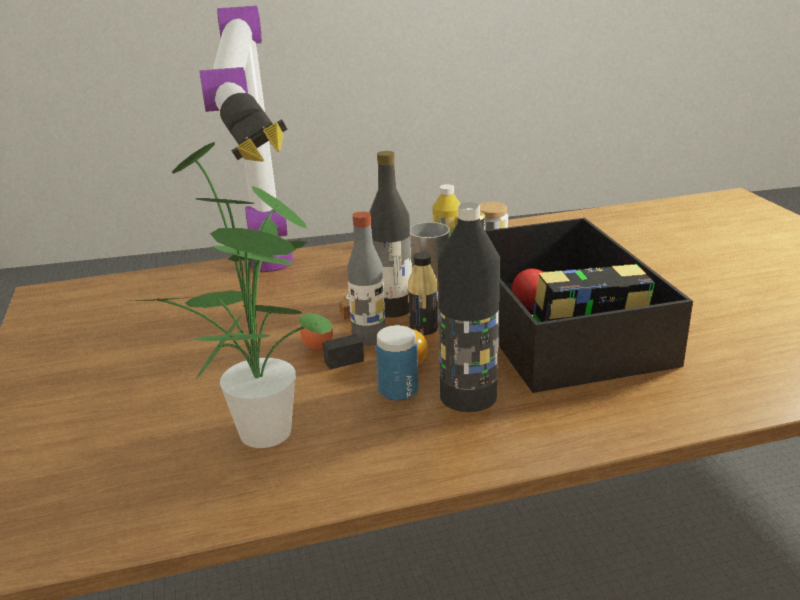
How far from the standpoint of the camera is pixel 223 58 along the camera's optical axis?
4.684 feet

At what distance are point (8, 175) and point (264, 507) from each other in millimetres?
3019

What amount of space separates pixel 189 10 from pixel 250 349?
2666 mm

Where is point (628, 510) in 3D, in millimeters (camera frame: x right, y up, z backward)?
(600, -553, -2060)

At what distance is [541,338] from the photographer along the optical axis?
46.18 inches

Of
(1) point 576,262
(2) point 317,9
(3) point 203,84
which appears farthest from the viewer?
(2) point 317,9

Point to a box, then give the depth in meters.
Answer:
[590,292], 1.237 meters

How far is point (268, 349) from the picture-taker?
1.364m

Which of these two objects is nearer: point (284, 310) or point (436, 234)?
point (284, 310)

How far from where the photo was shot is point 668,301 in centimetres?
127.0

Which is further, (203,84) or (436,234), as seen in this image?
(436,234)

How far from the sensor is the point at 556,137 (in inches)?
151.95

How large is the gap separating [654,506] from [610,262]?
91.8cm

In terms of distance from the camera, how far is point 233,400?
1.071 metres

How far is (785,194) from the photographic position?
13.583 ft

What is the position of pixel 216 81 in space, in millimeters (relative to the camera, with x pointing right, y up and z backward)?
(-321, 382, -1371)

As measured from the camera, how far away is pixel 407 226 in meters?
1.392

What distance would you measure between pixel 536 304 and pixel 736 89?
3192 mm
